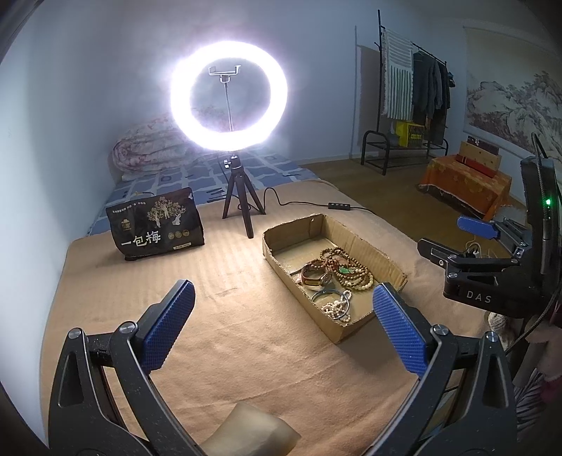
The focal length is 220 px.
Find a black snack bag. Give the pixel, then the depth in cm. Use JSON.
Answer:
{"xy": [156, 225], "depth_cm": 45.4}

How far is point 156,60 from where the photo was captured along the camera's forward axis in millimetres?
1017

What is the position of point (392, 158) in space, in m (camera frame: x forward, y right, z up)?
(2.212, 1.293, 0.741)

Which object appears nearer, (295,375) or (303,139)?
(295,375)

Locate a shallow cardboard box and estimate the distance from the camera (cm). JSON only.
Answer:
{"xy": [362, 246], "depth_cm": 41.9}

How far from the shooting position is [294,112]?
1759 mm

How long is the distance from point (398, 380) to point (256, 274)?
33.2 centimetres

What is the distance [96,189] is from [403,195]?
6.398 ft

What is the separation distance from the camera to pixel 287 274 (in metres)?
0.34

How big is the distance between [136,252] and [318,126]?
1.93m

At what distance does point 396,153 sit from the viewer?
227.1 cm

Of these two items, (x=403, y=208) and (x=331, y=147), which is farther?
(x=331, y=147)

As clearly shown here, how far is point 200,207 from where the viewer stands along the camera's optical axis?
67.4 centimetres

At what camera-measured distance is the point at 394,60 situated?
4.602 ft

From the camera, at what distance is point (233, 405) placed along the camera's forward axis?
0.21 meters

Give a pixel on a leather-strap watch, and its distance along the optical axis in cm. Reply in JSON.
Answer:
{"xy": [318, 275], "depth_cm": 41.8}

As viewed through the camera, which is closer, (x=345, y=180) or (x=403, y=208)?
(x=403, y=208)

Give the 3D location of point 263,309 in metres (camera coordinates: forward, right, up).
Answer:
(0.355, -0.032, -0.153)

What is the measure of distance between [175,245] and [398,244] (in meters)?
0.56

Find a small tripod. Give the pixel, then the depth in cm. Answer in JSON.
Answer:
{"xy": [236, 171], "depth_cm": 51.3}

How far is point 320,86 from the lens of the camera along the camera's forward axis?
1.71m
